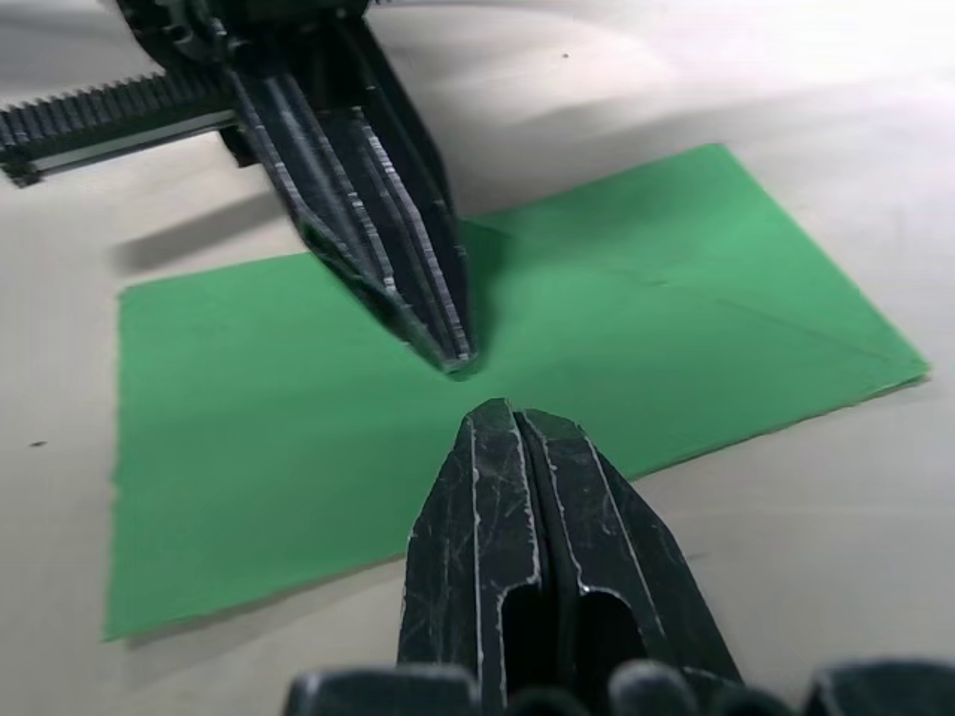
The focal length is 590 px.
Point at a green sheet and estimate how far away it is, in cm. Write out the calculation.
Position in the image: (658, 309)
Edge pixels: (118, 464), (832, 265)
Span in the image = sqrt((832 - 118)^2 + (464 - 265)^2) = 741 px
Real span: about 15.1 cm
Depth = focal length * real span / span in the image = 590 * 15.1 / 741 = 12.0 cm
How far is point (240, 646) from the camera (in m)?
0.089
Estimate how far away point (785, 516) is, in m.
0.095
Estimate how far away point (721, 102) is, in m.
0.164
